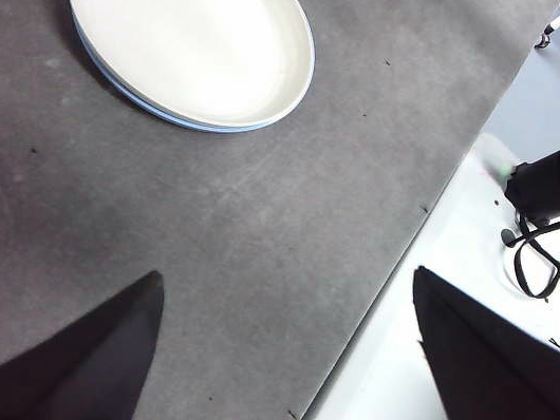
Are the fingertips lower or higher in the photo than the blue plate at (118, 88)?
lower

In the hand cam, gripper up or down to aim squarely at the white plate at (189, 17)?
up

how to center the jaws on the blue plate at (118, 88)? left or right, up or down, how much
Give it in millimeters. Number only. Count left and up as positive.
[124, 4]

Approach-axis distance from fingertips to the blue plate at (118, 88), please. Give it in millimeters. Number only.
238

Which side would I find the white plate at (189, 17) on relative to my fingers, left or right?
left

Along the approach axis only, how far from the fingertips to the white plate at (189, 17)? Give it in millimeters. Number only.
322

